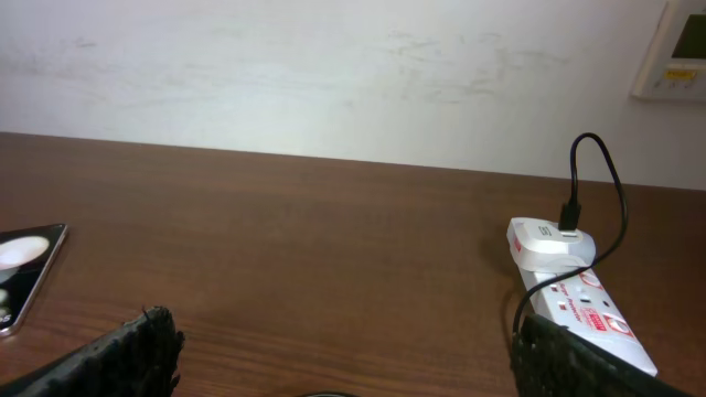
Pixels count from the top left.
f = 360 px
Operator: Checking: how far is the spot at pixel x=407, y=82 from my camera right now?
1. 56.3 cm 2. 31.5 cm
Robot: 1
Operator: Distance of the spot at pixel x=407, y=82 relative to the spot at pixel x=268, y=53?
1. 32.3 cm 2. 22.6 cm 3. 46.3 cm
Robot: 2
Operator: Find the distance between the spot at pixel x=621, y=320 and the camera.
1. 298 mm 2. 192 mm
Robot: 1
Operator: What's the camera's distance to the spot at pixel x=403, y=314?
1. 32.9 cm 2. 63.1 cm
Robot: 1
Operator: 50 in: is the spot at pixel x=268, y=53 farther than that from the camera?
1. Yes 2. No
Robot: 2
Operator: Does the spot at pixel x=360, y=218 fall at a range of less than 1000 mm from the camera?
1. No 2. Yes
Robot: 2
